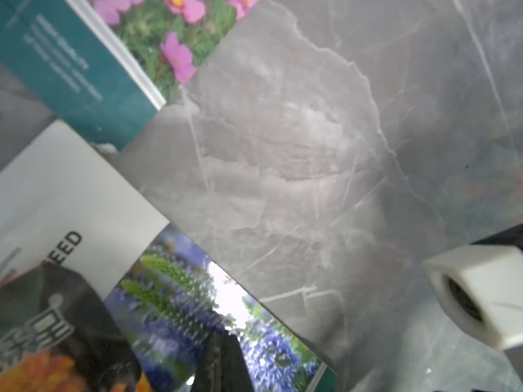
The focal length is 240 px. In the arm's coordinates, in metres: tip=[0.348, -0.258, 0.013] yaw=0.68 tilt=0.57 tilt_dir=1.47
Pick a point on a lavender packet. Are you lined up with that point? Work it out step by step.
Lavender packet: at (178, 310)
Spot straight below the gripper: (225, 344)
Offset right in the picture: about -0.020 m
Offset up in the picture: about 0.020 m
Picture right, in the arm's axes = (cos(yaw), sin(yaw)) = (cos(0.68), sin(0.68)) = (0.778, 0.629)
Picture up, in the arm's axes = (-sin(yaw), cos(yaw)) = (-0.629, 0.778)
Move = offset right * picture right + offset up * picture up = -0.020 * (0.778, 0.629) + 0.020 * (-0.629, 0.778) = (-0.028, 0.003) m
New position = tip + move = (0.348, -0.258) + (-0.028, 0.003) = (0.320, -0.255) m
Distance to move = sqrt((-0.028)^2 + 0.003^2) = 0.028 m
Lined up (within 0.02 m)? 0.028 >= 0.02, so no
